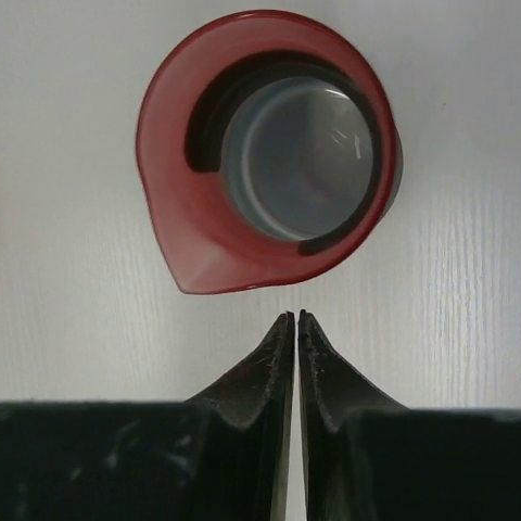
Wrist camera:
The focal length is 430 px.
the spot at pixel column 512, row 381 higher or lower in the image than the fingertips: lower
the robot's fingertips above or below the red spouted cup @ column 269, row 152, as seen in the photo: below
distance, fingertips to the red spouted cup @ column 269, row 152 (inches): 4.9
